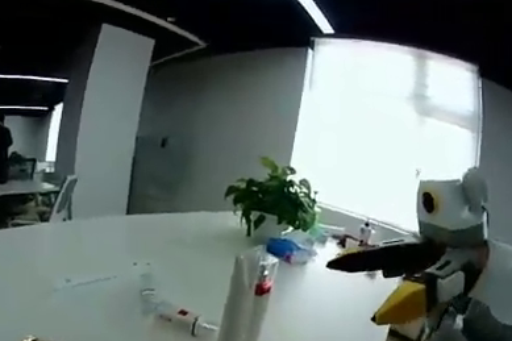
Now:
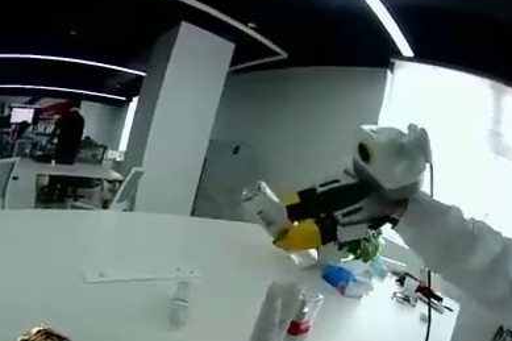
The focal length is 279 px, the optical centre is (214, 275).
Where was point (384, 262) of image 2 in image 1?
[323, 229]
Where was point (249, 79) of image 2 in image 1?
[170, 72]
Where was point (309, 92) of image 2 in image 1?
[231, 78]
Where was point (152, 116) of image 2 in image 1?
[78, 122]
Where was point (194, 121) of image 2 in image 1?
[119, 121]
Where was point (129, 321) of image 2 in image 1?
[108, 317]
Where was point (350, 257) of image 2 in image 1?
[290, 229]
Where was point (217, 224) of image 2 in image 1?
[159, 218]
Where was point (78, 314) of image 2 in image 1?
[59, 320]
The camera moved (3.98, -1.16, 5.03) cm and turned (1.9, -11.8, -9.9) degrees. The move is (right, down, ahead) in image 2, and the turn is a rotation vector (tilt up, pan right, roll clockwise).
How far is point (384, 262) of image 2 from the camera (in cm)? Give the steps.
In image 1: (323, 229)
Lens distortion: too large to triangulate
Depth by eye ≈ 142.9 cm
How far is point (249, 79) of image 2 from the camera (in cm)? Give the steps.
In image 1: (170, 72)
Lens distortion: too large to triangulate
Depth by eye ≈ 329.0 cm
